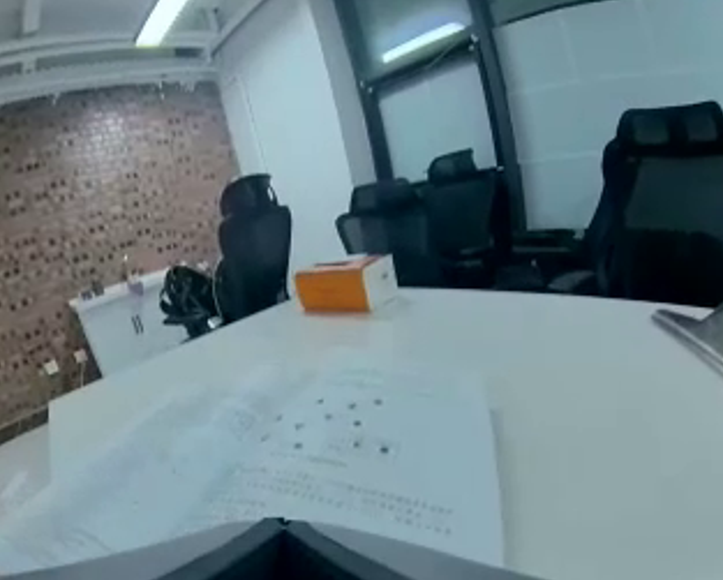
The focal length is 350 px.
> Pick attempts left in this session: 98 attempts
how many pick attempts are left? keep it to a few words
98 attempts left
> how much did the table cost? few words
Can't tell from the photo
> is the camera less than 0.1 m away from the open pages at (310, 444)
No.
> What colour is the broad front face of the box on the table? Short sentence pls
The front face of the box is orange.
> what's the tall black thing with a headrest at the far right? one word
Chair
